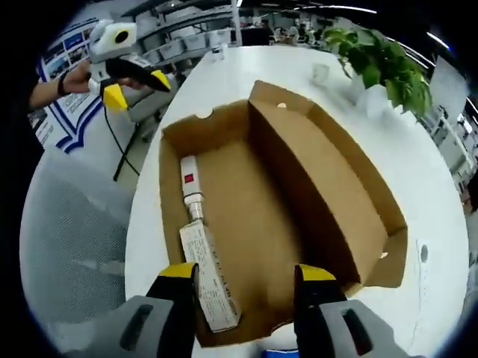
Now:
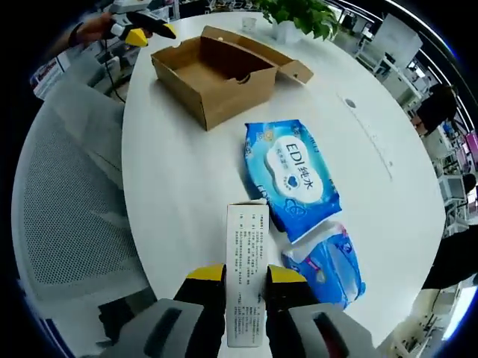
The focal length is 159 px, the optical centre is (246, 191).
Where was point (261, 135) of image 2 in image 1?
out of view
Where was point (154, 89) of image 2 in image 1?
hidden
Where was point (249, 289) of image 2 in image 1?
moved
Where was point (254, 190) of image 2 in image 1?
out of view
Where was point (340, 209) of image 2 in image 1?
out of view
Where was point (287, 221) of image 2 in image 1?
out of view
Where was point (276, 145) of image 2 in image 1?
out of view
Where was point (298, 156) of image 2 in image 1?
out of view
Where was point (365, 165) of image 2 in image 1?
out of view
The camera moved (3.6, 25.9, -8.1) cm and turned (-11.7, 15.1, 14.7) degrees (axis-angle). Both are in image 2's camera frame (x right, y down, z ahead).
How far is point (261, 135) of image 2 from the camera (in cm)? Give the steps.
Same point in image 1: out of view, so can't triangulate
Depth ≈ 22.4 cm
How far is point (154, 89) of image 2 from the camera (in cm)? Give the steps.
Same point in image 1: hidden, so can't triangulate
Depth ≈ 29.7 cm
